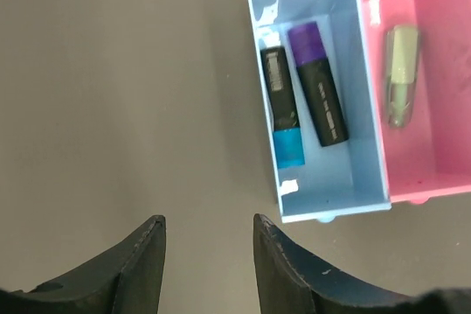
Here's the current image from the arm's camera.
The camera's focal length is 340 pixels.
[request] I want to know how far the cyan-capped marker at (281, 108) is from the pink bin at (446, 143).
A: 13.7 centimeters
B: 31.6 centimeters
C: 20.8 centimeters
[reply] A: 13.7 centimeters
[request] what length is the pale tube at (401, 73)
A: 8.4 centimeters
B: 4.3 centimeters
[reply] A: 8.4 centimeters
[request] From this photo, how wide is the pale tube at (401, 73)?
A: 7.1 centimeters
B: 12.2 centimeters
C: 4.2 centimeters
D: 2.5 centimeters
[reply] D: 2.5 centimeters
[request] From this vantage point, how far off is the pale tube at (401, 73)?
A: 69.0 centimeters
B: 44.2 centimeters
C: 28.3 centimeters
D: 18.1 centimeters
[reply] C: 28.3 centimeters
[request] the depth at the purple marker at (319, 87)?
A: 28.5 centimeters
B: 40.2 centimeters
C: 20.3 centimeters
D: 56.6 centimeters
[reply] A: 28.5 centimeters
